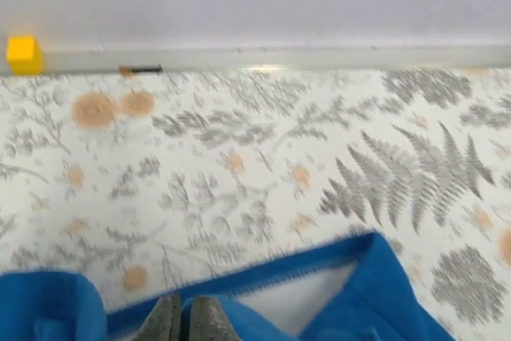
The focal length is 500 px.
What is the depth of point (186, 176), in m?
0.43
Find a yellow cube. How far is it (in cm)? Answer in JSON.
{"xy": [23, 53], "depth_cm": 46.0}
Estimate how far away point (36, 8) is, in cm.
43.2
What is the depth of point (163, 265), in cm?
40.1
